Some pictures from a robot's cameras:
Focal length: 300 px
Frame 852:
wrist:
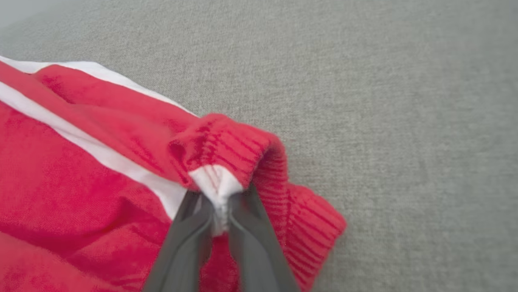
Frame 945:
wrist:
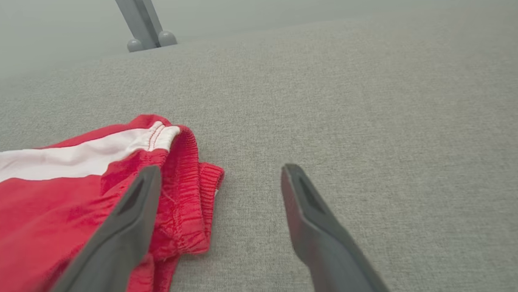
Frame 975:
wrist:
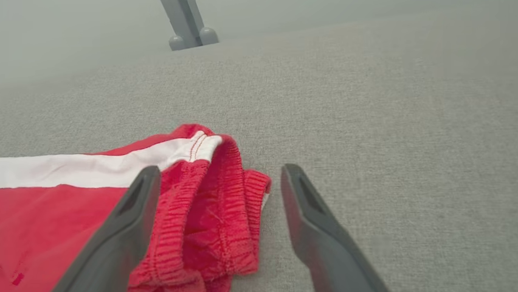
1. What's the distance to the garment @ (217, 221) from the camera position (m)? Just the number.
0.183
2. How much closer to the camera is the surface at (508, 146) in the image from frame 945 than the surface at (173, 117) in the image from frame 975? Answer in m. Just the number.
0.079
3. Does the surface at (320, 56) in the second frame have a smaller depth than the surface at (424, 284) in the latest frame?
no
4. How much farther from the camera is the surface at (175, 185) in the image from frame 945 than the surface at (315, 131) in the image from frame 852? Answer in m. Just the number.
0.068
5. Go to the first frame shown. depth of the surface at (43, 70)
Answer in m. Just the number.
0.163
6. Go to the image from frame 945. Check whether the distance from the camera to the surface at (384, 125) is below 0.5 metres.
yes
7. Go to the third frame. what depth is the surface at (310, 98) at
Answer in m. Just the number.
0.274
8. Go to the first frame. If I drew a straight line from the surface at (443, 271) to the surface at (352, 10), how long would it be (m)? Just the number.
0.118
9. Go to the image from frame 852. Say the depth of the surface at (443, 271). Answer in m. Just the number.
0.090
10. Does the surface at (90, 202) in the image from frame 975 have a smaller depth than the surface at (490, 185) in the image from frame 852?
no
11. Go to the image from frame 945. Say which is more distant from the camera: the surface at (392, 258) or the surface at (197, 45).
surface at (197, 45)
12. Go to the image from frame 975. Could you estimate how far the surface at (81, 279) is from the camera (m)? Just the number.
0.060
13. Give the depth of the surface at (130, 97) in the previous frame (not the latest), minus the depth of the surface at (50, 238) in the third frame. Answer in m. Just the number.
0.103
